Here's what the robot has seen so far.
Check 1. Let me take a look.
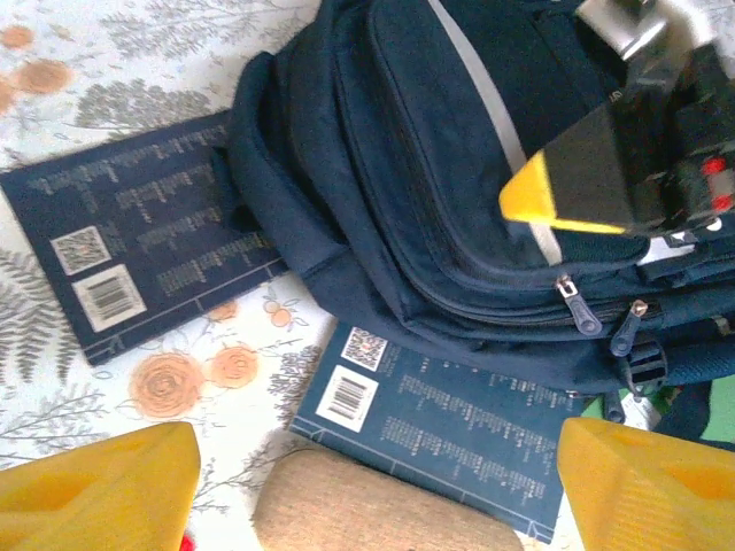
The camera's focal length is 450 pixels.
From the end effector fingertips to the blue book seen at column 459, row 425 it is 9 in.
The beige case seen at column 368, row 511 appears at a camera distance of 9 in.
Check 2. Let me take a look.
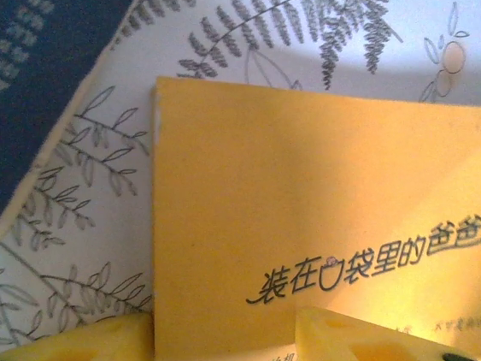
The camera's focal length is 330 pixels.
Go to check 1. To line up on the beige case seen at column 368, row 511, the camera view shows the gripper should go down.
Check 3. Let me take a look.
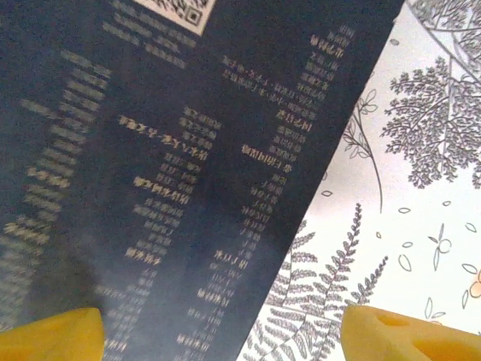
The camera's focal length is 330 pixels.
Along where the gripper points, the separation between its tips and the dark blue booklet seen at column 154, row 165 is 1 in.
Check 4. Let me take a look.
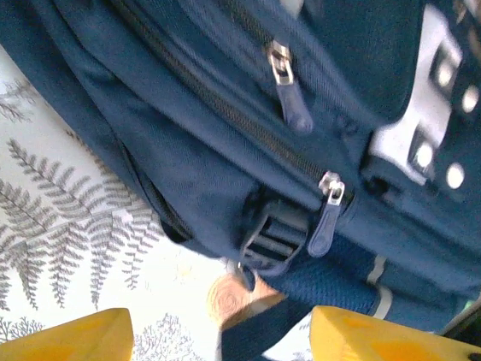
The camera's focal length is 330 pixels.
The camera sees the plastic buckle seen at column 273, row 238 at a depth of 7 in.
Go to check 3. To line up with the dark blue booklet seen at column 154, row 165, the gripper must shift left.
